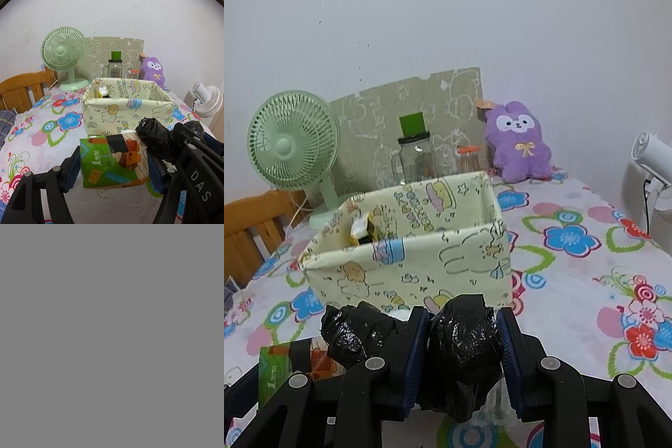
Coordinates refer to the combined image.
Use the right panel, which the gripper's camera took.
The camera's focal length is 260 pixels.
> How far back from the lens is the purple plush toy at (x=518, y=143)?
Roughly 53.5 cm.
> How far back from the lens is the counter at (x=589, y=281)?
Roughly 24.7 cm.
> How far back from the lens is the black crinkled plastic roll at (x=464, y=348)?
Roughly 9.0 cm.
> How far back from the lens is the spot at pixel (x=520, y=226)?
Roughly 38.2 cm.
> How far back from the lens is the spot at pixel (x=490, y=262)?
Roughly 20.8 cm.
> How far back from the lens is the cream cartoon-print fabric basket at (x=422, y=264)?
Roughly 20.9 cm.
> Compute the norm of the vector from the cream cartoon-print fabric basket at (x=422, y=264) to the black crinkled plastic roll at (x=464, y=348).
Approximately 12.3 cm.
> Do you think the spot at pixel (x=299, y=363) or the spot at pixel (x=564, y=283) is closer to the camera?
The spot at pixel (x=299, y=363) is in front.
